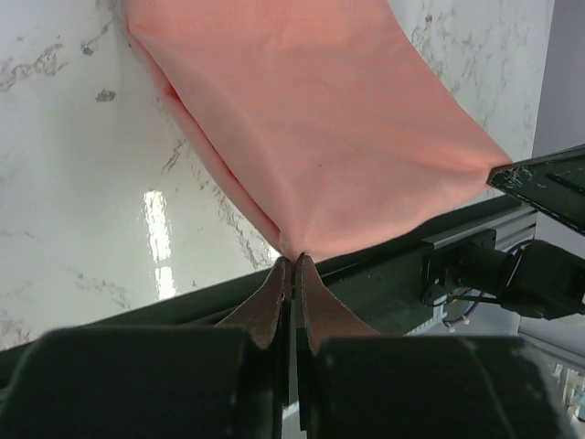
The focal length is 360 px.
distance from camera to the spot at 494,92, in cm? Roughly 50.3 centimeters.
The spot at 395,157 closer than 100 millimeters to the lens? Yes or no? no
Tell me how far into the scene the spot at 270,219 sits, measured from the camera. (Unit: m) Estimated at 0.161 meters.
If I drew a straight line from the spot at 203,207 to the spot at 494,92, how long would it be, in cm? About 45.7 centimeters, straight-line.
